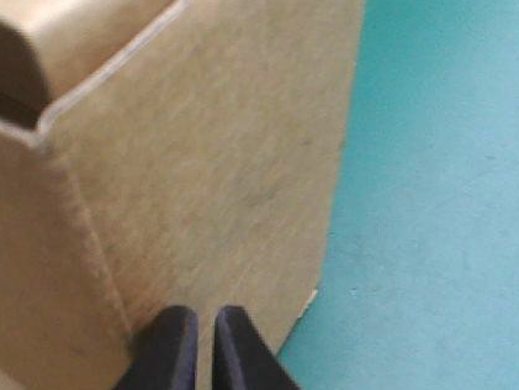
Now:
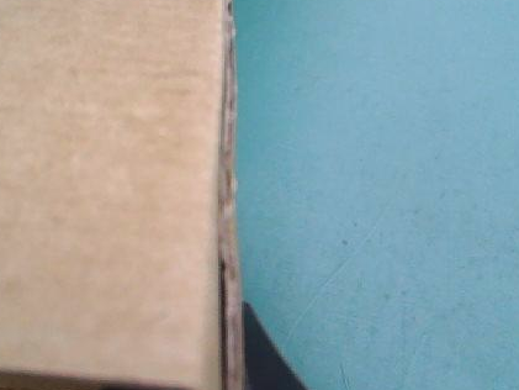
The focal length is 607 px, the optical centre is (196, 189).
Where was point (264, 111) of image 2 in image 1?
[434, 76]
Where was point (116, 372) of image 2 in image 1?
moved
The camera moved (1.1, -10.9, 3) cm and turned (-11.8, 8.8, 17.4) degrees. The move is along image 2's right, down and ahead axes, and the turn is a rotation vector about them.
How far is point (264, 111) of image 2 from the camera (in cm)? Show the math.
Same point in image 1: (434, 76)
Lens distortion: small
With the camera's turn undone = (434, 76) rotated by (11.8, -8.8, -17.4) degrees = (282, -107)
Shift in y = -107 - 111 = -218 px
Pixels from centre = -107 - 189 = -296 px
Depth = (focal length × move down - pixels from centre × move ahead) / shift = (607 × (-10.9) - (-296) × 3) / (-218) = (-6616.3 - (-888)) / (-218) = -5728.3 / (-218) = 26.3 cm
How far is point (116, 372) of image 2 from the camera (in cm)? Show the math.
Same point in image 1: it moved, so can't triangulate
Estimated depth ≈ 6.6 cm
